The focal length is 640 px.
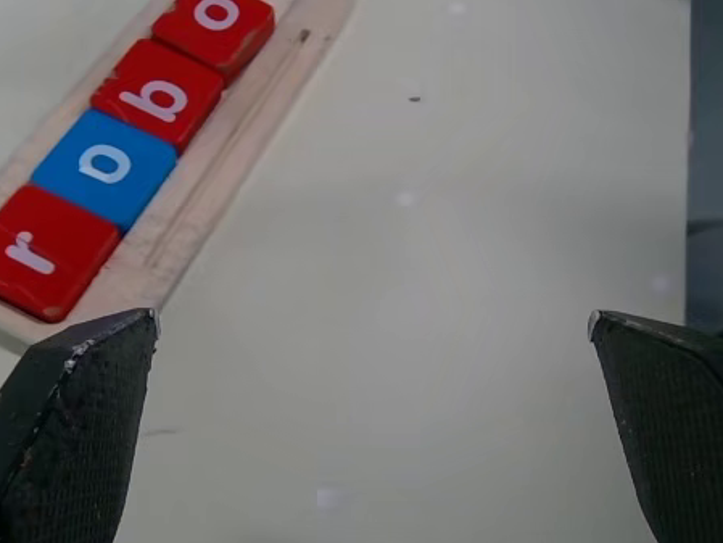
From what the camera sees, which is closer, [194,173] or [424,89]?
[194,173]

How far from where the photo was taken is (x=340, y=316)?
18.4 centimetres

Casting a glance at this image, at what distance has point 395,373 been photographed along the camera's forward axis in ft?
0.588

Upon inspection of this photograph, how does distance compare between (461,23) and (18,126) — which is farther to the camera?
(461,23)

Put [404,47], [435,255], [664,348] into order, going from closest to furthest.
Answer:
[664,348], [435,255], [404,47]

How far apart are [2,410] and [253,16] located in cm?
17.7

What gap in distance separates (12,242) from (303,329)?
8.2cm

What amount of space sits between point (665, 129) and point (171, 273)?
187mm

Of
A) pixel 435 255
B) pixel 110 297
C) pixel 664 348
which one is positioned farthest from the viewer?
pixel 435 255

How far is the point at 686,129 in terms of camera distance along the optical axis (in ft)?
0.809

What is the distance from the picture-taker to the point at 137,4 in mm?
221

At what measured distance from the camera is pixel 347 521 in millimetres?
158

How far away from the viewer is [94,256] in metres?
0.168

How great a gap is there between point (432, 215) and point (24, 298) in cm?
12.2

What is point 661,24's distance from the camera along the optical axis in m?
0.272

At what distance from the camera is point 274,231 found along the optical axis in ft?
0.631

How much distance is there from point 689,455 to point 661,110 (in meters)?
0.202

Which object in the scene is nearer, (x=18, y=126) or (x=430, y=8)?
(x=18, y=126)

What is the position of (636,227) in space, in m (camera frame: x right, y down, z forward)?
(0.092, -0.015, 0.221)

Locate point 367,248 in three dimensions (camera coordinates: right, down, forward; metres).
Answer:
(0.002, -0.007, 0.196)

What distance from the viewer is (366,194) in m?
0.205

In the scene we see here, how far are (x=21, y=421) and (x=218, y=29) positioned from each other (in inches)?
6.83

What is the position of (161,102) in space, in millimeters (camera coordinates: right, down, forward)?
(-61, -52, 193)
